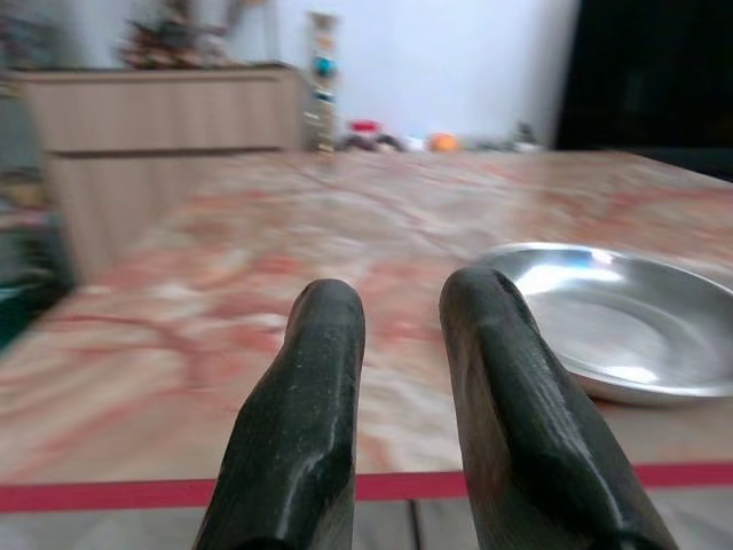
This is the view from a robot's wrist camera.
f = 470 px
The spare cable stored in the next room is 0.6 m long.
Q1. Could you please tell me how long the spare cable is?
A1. 0.6 m

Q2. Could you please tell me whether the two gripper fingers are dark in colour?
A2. Yes, they are.

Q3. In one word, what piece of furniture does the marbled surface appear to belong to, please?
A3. Table

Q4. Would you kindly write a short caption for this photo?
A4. Gripper beside a shiny metal dish

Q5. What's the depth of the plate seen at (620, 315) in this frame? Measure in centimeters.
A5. 35.6 cm.

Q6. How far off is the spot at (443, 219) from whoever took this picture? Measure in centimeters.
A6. 58.0 cm.

